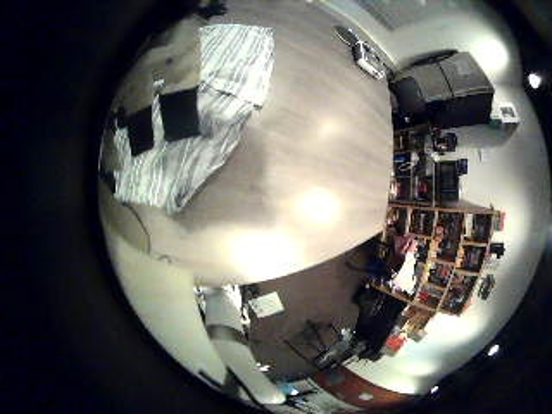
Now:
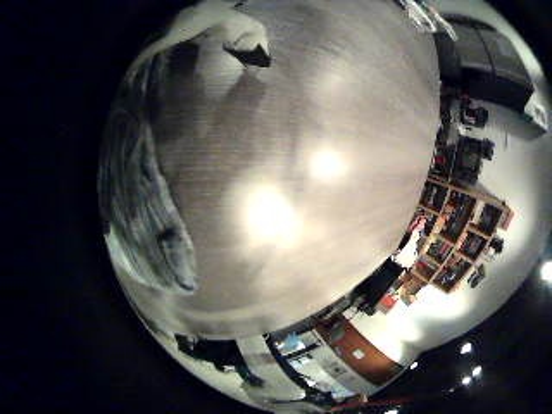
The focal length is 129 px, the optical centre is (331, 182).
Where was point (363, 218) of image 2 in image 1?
[338, 160]
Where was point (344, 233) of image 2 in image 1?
[328, 162]
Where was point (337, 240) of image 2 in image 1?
[324, 164]
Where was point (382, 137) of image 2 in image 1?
[343, 123]
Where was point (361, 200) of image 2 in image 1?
[336, 148]
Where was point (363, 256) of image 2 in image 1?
[344, 200]
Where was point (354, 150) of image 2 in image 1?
[330, 123]
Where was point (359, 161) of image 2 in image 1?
[333, 128]
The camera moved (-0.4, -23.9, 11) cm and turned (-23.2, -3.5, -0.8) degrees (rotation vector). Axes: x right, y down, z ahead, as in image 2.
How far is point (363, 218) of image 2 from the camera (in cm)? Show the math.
Same point in image 1: (338, 160)
Lens distortion: small
With the camera's turn undone = (338, 160) rotated by (23.2, 3.5, 0.8) degrees = (349, 98)
Shift in y = 98 - 218 = -120 px
Pixels from centre = 98 - 182 = -84 px
Depth = (focal length × move down - pixels from centre × move ahead) / shift = (129 × (-23.9) - (-84) × 11) / (-120) = (-3083.1 - (-924)) / (-120) = -2159.1 / (-120) = 18.0 cm
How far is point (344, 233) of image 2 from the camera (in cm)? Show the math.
Same point in image 1: (328, 162)
Lens distortion: small
With the camera's turn undone = (328, 162) rotated by (23.2, 3.5, 0.8) degrees = (337, 101)
Shift in y = 101 - 233 = -132 px
Pixels from centre = 101 - 182 = -81 px
Depth = (focal length × move down - pixels from centre × move ahead) / shift = (129 × (-23.9) - (-81) × 11) / (-132) = (-3083.1 - (-891)) / (-132) = -2192.1 / (-132) = 16.6 cm
